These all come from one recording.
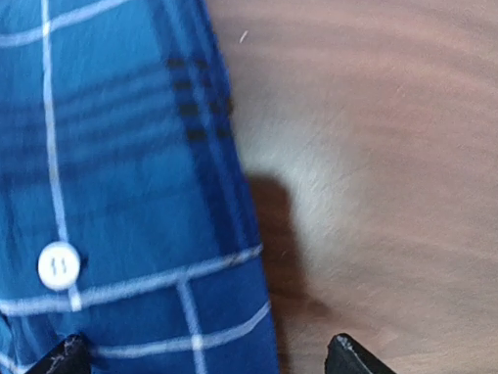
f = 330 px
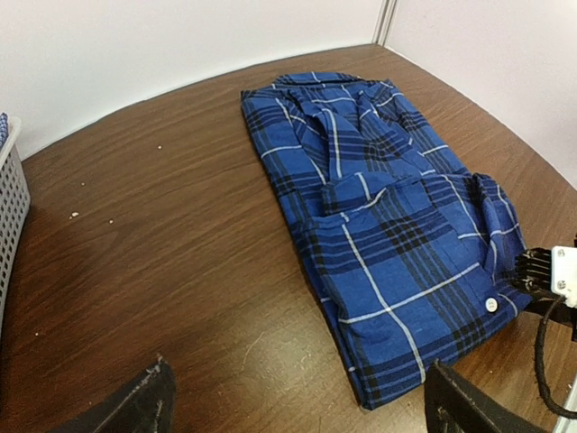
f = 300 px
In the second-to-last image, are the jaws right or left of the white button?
right
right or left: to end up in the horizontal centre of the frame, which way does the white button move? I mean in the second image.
left
